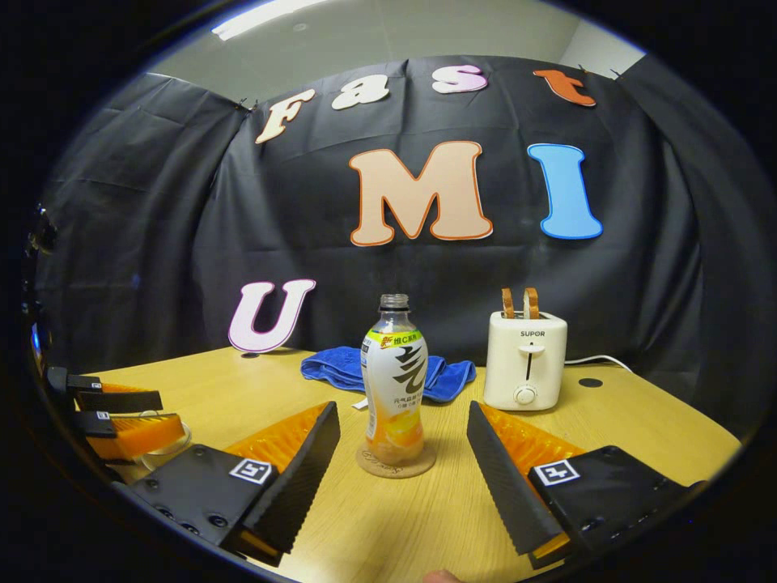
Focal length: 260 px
The bottle is roughly 5.7 centimetres across.
The coaster lies at roughly 23.8 centimetres from the camera.
The range from the camera to the bottle is 21.7 centimetres.
